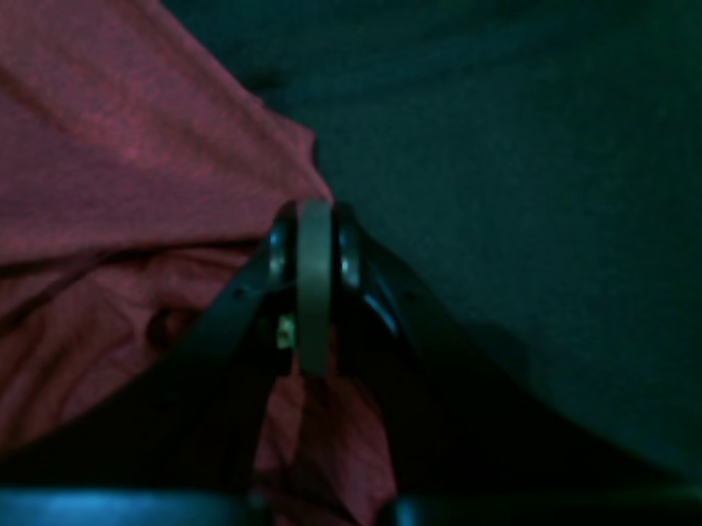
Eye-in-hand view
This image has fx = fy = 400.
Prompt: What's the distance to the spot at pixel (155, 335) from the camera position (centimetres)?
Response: 13.3 centimetres

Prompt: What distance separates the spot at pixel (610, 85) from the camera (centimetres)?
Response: 14.7 centimetres

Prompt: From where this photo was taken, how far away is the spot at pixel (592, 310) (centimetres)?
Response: 14.4 centimetres

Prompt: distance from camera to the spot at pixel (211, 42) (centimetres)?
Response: 15.2 centimetres

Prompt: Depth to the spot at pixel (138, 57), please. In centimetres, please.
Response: 13.8 centimetres

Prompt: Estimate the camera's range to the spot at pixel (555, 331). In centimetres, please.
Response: 14.4 centimetres

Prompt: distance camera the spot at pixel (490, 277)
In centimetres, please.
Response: 14.5 centimetres

